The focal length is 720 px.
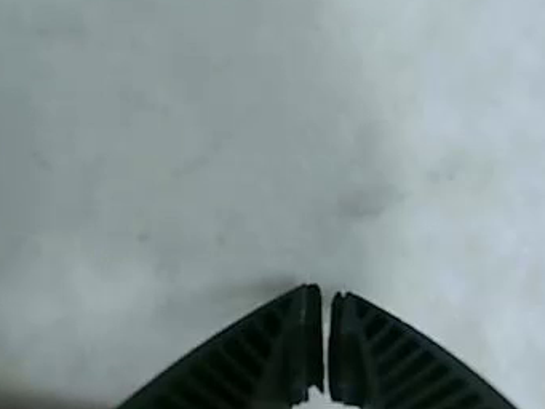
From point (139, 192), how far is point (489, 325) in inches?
2.79

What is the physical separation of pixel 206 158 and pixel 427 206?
41mm

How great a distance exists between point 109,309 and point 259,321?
4.1cm

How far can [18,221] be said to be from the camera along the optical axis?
14.4 centimetres

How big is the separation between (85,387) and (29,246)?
0.032m

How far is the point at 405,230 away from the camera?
5.23 inches

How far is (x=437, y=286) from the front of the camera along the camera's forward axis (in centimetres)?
13.5

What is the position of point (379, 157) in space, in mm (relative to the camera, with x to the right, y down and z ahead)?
(19, -9, 130)

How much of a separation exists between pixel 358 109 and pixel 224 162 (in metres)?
0.027

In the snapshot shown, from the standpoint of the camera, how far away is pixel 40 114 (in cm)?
13.6

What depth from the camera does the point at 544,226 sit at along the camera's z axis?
0.128m

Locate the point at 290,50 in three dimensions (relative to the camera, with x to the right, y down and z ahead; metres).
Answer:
(0.003, -0.027, 0.127)

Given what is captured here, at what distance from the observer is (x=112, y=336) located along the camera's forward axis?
0.149 meters

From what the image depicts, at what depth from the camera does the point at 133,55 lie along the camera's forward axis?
131mm

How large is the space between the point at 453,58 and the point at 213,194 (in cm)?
5.0

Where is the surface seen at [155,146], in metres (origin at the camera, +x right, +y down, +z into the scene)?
(-0.021, -0.011, 0.135)

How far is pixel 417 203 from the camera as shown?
0.131 meters

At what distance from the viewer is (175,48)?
130 millimetres
